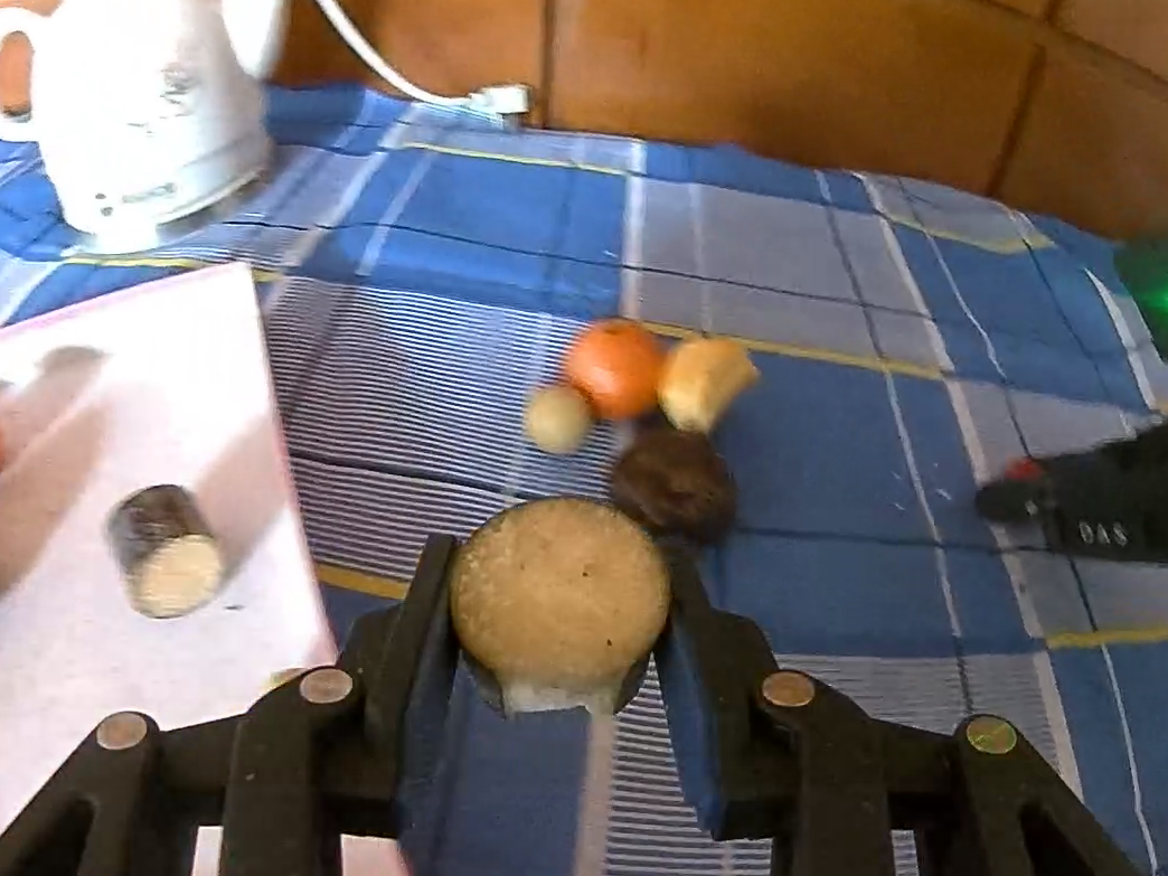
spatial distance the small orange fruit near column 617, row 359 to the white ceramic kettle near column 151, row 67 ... 0.29 m.
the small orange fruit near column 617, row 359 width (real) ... 0.04 m.
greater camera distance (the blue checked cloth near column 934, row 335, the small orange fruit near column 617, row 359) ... The blue checked cloth.
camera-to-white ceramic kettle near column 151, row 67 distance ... 0.29 m.
